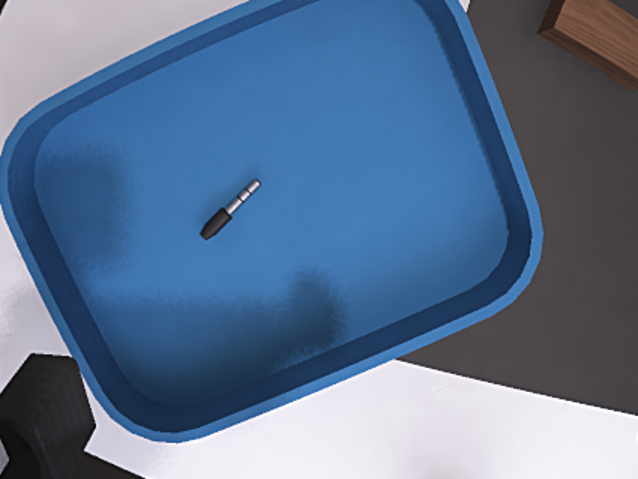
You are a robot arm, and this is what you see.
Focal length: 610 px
[request] the move, not forward, that aims the claw at the block?
[reply] Right by 157 millimetres, then up by 38 millimetres.
[request] How far is the tray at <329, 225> laterally from where the fingertips are?
[reply] Left by 30 millimetres.
[request] Determine the axial distance between the fingertips and the tray.
[reply] 297 millimetres.
[request] Should the TCP slide left or right to align with the plug?
[reply] Left.
[request] How far to the side of the end effector does the surface at <395, 137> lie?
[reply] Right by 14 millimetres.
[request] how far is the block in front of gripper along the direction its pointing
[reply] 330 millimetres.
